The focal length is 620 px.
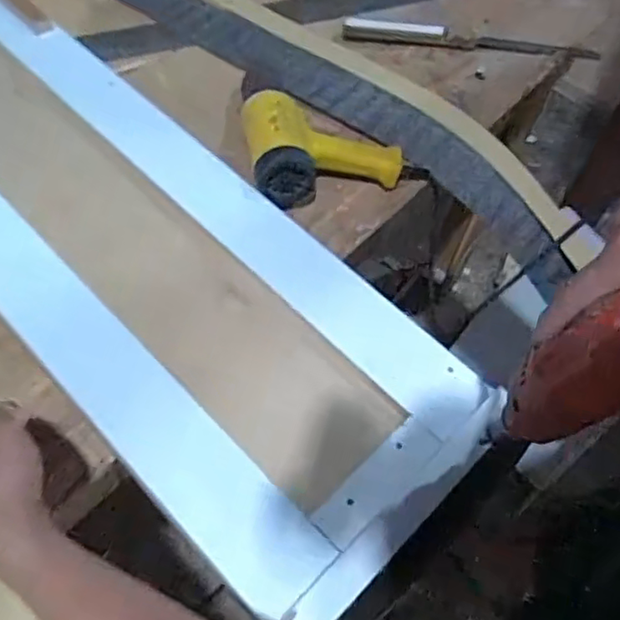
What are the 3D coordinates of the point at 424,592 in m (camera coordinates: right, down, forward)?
(0.108, 0.265, 0.584)

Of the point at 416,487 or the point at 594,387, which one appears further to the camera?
the point at 416,487

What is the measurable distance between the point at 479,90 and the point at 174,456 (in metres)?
0.672

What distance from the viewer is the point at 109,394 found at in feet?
1.875

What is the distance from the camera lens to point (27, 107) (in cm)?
80.2

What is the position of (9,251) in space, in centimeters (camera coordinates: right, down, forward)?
(-30.9, -6.0, 64.1)

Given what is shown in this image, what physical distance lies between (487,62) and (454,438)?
612mm

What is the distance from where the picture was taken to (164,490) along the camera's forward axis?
528 millimetres

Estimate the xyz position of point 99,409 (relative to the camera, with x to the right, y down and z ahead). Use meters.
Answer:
(-0.192, 0.090, 0.567)

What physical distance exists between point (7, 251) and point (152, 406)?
237 millimetres

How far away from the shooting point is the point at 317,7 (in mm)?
977

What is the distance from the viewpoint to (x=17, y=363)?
60.9cm

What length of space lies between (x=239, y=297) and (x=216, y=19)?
508 millimetres

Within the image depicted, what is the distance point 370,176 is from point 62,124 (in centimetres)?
38.5

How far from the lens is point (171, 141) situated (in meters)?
0.739

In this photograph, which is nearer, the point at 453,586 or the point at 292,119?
the point at 453,586

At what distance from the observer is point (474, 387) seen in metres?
0.591

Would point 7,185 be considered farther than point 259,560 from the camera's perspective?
Yes

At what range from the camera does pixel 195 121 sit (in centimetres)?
82.5

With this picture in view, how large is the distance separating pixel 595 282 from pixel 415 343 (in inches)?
10.72

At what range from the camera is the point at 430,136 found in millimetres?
826

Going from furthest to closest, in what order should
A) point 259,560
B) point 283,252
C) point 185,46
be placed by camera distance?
1. point 185,46
2. point 283,252
3. point 259,560

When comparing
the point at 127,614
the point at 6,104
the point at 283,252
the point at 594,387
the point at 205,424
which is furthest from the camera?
the point at 6,104
